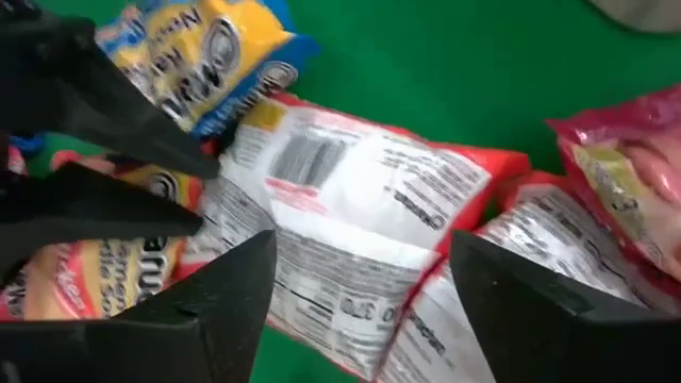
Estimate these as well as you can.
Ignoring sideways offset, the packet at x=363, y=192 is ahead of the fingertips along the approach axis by 2.4 centimetres.
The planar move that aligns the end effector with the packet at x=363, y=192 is 0.2 centimetres to the left and 1.0 centimetres up.
